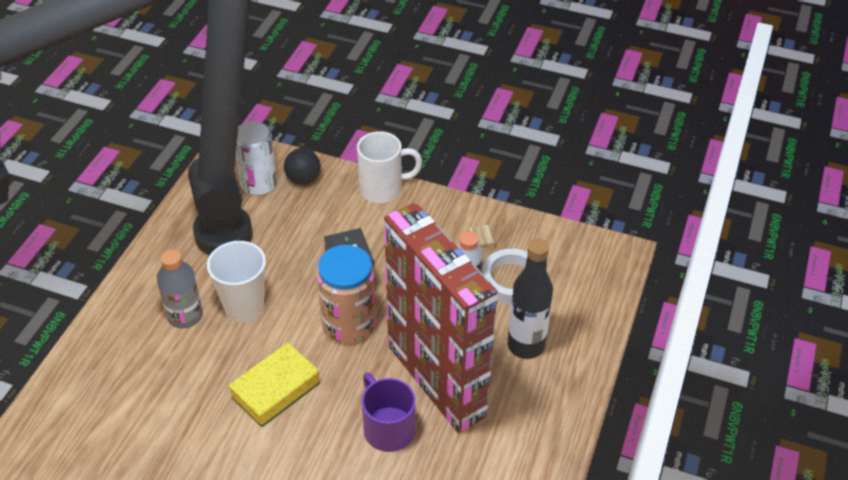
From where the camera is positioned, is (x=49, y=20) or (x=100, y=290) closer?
(x=49, y=20)

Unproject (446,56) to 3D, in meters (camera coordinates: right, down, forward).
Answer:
(0.071, -0.583, 3.452)

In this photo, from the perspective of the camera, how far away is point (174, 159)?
3125mm

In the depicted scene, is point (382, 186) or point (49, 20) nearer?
point (49, 20)

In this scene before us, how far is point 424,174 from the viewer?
3091mm

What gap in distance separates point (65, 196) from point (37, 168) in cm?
15.3

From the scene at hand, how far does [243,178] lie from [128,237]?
1125mm

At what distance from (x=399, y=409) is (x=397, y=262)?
247 millimetres

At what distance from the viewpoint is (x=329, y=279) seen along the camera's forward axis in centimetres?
160.9

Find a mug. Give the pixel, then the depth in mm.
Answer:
[388,407], 1627 mm

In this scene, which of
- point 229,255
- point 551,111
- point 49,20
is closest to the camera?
point 49,20

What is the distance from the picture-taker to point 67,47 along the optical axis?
347.0 cm

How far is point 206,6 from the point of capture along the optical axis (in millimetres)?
3623

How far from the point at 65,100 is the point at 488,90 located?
4.223 ft

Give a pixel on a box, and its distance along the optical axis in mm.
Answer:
(439,315), 1468 mm

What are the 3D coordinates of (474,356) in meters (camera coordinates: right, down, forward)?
(0.069, 0.159, 1.479)

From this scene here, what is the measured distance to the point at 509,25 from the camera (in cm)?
356.4

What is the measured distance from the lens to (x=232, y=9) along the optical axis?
1.507 m

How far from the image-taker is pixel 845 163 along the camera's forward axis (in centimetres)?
313.3
